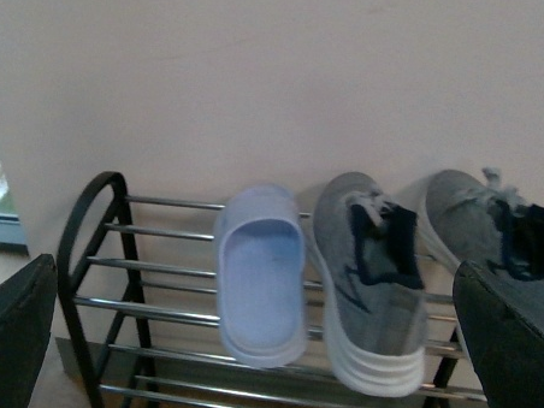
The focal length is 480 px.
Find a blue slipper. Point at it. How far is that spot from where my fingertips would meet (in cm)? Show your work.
Where the fingertips would meet: at (254, 272), depth ≈ 10.0 cm
Blue slipper: at (261, 275), depth ≈ 49.0 cm
Forward = object depth - fingertip depth = 49.0 - 10.0 = 39.0 cm
Right of the fingertips ≈ 3.8 cm
Down from the fingertips ≈ 9.0 cm
Total distance = √(forward² + right² + down²) = √(39.0² + 3.8² + 9.0²) = 40.2 cm
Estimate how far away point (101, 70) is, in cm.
59.1
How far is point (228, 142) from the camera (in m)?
0.614
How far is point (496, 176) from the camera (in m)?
0.570
